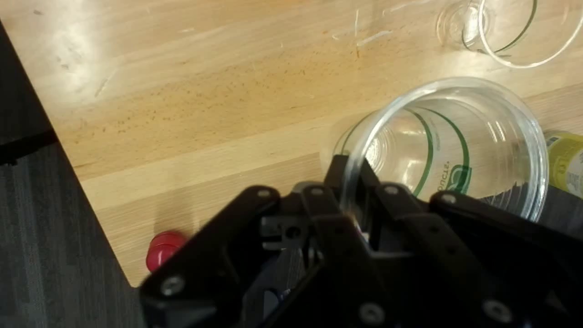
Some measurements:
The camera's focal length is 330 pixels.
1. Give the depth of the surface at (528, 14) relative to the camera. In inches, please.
15.3 in
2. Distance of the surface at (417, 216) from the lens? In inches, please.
4.1 in
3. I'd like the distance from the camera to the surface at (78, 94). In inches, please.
15.4 in
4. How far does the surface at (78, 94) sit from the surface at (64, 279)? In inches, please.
55.6 in
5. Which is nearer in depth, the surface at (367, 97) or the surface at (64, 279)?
the surface at (367, 97)
